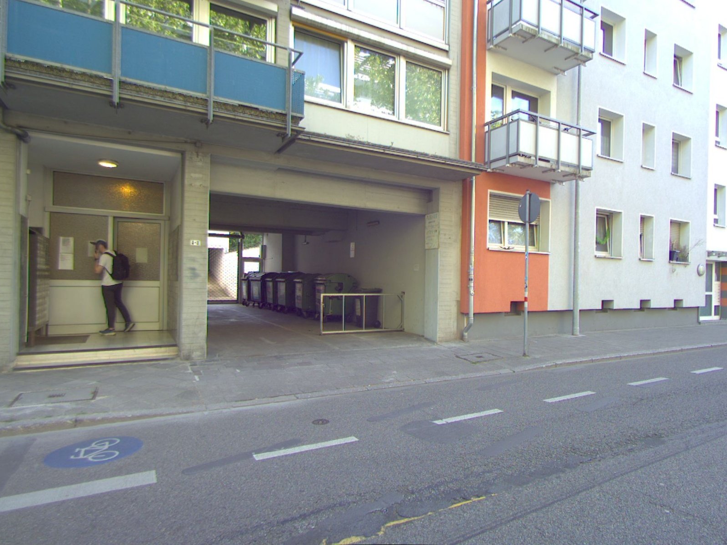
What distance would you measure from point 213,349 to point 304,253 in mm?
10135

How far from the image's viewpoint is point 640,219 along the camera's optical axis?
13.8 metres

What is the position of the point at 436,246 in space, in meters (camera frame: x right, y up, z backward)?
(1.66, 0.56, -9.95)

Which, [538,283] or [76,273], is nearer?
[76,273]

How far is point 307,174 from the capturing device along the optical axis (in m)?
9.16

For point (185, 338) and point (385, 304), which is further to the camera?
point (385, 304)

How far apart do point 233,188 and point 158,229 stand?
7.72ft

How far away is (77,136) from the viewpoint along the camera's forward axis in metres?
7.16

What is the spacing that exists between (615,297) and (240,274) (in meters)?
15.2

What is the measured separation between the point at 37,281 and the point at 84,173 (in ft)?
7.08

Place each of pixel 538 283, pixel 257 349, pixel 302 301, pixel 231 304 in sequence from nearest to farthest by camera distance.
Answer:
pixel 257 349, pixel 538 283, pixel 302 301, pixel 231 304

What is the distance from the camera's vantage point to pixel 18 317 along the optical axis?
704 centimetres

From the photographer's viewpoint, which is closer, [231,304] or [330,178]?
[330,178]

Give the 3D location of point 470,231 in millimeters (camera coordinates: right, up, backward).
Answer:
(2438, 885, -10029)

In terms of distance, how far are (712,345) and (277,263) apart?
605 inches

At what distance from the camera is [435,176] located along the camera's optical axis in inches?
392

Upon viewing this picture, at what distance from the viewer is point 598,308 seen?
1267 centimetres

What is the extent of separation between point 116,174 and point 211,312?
637 centimetres

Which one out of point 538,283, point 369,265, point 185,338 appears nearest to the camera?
point 185,338

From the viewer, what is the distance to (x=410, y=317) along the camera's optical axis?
11157 mm

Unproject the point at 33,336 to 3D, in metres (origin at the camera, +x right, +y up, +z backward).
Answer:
(-5.89, -1.10, -8.35)

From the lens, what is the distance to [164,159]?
8.22 metres

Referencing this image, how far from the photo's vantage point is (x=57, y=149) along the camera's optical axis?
307 inches
